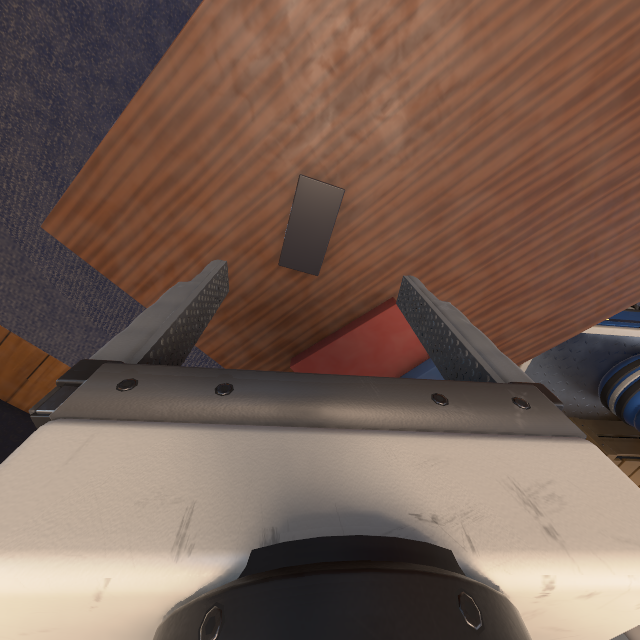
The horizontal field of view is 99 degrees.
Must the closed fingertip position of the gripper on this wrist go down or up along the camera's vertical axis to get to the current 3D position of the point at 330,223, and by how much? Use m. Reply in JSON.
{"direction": "up", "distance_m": 0.111}

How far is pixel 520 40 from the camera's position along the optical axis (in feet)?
1.02

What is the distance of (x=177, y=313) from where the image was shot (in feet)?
0.41

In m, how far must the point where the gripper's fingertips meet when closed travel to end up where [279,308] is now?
0.27

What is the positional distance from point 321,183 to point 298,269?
0.409 feet

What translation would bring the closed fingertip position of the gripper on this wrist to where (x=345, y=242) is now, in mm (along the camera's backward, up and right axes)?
(-210, 90, 42)

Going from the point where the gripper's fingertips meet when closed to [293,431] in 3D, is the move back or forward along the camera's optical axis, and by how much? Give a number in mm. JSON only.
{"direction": "back", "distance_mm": 145}

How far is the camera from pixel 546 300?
1.565 feet

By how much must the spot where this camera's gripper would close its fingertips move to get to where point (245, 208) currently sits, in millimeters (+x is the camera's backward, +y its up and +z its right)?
(-181, 130, -103)

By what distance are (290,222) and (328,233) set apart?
0.06 meters

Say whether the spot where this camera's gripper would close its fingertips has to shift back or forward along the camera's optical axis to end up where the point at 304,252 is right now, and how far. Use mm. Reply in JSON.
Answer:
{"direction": "forward", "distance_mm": 205}

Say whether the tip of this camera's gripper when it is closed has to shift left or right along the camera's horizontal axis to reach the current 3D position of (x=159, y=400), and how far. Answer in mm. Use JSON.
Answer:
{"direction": "left", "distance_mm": 36}

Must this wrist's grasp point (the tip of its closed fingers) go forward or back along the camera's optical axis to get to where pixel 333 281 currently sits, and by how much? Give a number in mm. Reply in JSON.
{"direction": "forward", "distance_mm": 240}

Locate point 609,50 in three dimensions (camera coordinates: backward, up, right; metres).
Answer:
(-0.318, 0.314, 0.337)

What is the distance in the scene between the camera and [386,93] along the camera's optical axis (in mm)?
330

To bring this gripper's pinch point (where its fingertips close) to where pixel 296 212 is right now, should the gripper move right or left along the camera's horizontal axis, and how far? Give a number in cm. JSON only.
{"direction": "left", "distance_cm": 3.0}

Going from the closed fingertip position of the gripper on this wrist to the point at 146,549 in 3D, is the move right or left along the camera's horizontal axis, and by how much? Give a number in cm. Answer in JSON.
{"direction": "left", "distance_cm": 2.3}

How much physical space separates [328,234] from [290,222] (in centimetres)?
5.7

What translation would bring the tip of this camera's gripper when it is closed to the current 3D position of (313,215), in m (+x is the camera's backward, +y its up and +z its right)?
(-0.180, 0.120, -0.006)

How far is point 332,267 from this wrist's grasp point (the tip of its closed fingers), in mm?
236
